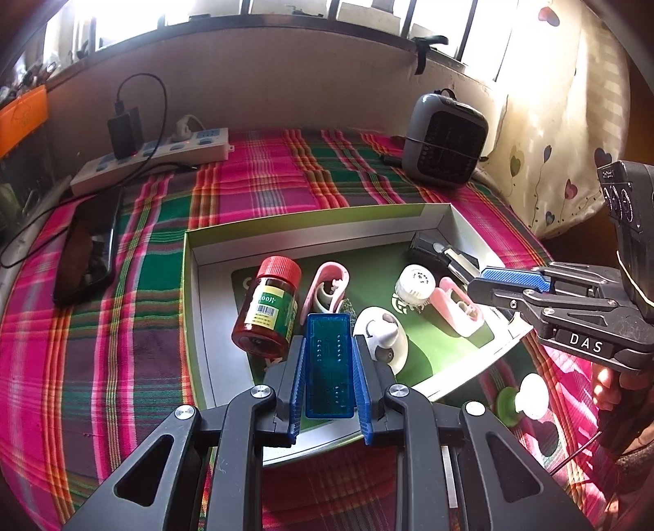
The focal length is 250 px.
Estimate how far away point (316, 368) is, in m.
0.117
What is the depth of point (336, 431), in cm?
11.8
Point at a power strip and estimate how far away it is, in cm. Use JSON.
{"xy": [155, 155], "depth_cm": 24.2}
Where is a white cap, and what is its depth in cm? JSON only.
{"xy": [415, 283], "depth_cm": 17.0}
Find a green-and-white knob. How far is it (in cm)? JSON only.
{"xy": [527, 398], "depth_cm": 11.0}
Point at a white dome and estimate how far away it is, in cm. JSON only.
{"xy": [382, 334], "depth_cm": 13.4}
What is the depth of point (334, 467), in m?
0.107
